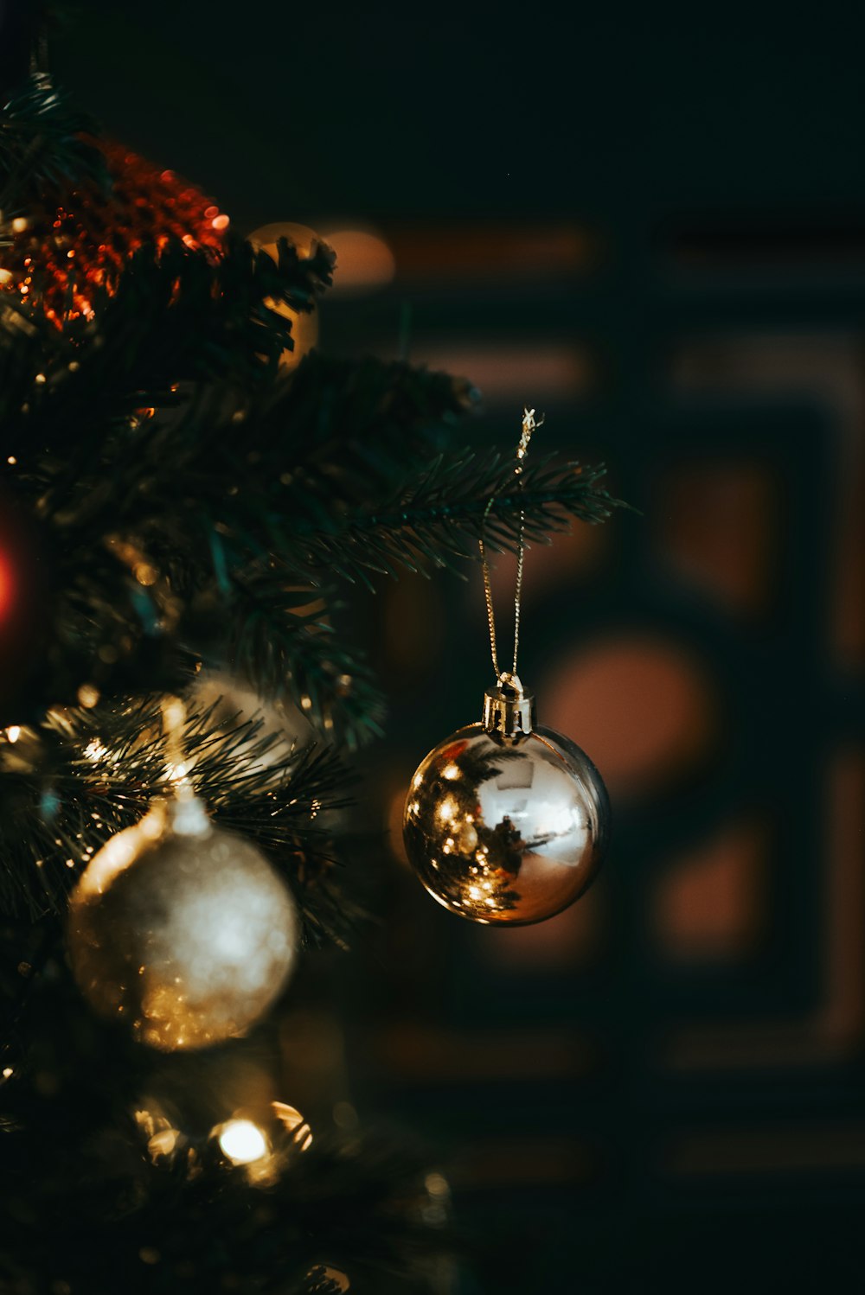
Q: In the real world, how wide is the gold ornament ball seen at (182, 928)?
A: 2.5 inches
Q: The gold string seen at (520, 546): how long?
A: 3.1 inches
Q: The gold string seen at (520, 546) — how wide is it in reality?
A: 0.5 inches
